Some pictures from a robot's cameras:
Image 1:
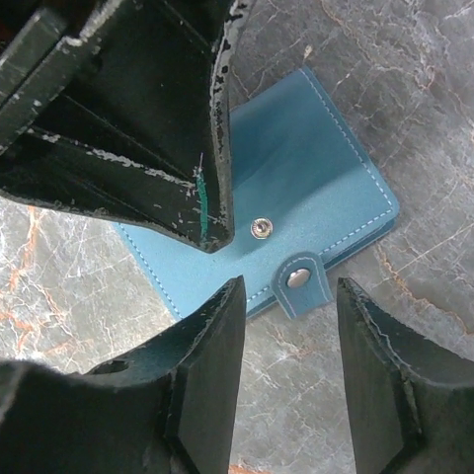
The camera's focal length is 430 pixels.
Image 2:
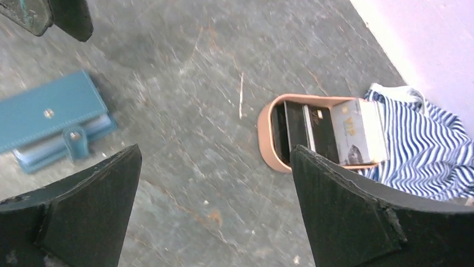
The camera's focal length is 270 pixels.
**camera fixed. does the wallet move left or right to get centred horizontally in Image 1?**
Left

